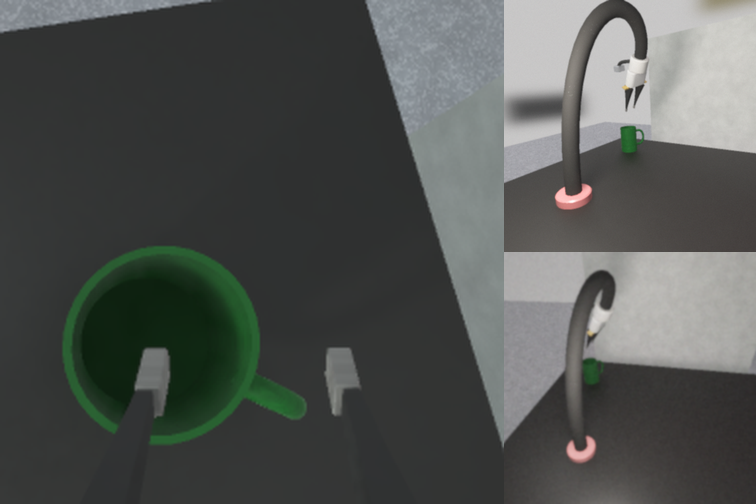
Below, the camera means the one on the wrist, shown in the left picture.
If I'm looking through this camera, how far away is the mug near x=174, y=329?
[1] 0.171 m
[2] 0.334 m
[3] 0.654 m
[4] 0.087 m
2
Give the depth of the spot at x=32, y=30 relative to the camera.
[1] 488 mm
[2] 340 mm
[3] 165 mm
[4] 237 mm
2
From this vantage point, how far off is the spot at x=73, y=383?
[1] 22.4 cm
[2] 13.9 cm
1
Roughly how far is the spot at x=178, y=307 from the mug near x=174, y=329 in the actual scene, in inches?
0.4 in
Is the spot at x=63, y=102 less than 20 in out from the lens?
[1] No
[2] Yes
2
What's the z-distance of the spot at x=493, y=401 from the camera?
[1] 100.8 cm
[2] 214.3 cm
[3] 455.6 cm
1
